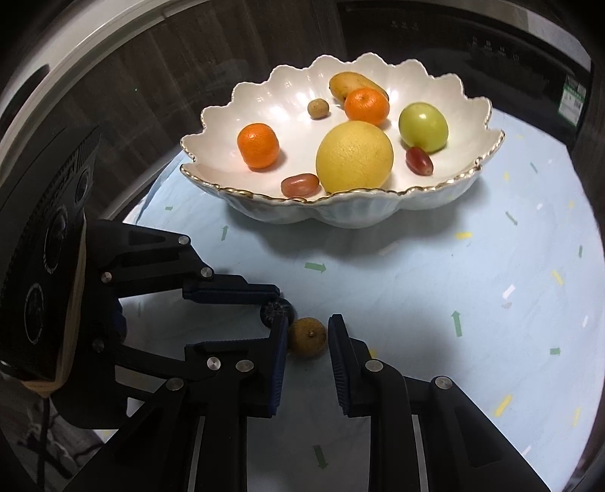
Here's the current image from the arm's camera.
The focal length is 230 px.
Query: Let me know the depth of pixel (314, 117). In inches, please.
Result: 9.4 inches
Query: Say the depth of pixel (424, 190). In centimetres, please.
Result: 9.8 centimetres
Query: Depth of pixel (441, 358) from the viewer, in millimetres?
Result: 109 millimetres
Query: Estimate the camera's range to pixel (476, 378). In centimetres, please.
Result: 9.6 centimetres
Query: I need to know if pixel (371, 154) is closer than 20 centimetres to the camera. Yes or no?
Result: yes
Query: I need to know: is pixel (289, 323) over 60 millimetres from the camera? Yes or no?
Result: yes
